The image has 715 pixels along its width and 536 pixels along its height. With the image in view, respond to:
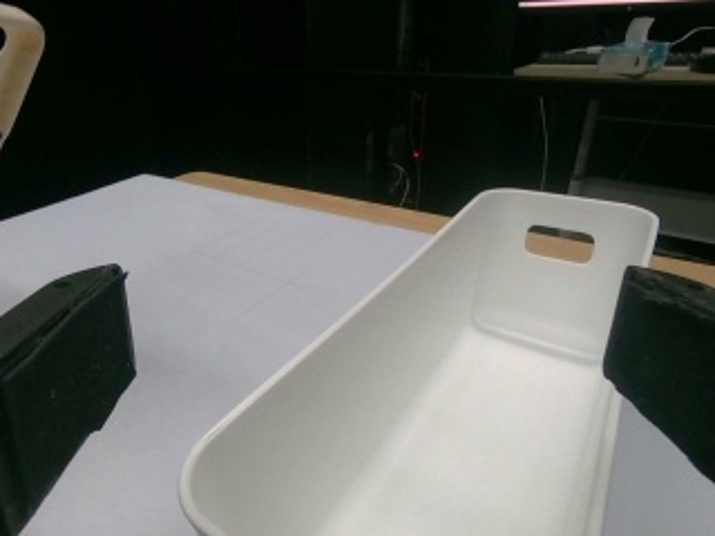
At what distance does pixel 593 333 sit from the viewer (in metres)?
0.320

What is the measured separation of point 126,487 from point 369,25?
179.0 centimetres

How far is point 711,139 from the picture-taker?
4.783ft

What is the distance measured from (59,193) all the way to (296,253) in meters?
1.104

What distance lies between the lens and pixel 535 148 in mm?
1754

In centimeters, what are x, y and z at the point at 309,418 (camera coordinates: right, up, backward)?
(-1.8, -5.6, -17.9)

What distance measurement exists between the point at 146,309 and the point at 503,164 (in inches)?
63.26

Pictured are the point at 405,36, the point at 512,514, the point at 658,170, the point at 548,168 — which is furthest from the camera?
the point at 405,36

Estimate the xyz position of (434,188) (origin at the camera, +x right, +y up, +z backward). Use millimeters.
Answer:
(333, 347, -2151)

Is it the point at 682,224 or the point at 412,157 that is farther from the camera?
the point at 412,157

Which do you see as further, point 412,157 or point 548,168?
point 412,157

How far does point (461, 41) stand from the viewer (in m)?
1.716

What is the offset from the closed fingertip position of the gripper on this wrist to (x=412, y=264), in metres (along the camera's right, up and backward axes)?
(0.024, 0.008, -0.120)

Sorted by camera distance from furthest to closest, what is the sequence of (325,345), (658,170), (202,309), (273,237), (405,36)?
(405,36) > (658,170) > (273,237) > (202,309) > (325,345)

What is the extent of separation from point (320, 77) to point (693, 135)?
1.104 meters

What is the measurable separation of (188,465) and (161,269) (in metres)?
0.341

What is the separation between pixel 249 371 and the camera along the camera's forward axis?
12.07 inches

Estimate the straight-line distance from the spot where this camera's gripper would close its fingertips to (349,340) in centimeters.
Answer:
8.4

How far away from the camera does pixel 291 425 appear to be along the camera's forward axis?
0.556 feet

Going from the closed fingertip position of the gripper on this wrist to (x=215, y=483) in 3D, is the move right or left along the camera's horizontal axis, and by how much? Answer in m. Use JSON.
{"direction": "left", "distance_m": 0.043}

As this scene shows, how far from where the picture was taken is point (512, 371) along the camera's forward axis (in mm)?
307

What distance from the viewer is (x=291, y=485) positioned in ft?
0.582

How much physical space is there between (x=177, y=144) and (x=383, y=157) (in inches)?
34.13

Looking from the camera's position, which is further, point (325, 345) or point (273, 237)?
point (273, 237)

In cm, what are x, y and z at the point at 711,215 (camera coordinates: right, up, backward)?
(107.1, 15.9, -153.3)

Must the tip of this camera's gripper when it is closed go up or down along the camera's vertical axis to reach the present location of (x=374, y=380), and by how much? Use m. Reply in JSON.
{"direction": "down", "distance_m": 0.045}

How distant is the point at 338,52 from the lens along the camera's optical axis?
5.256 ft
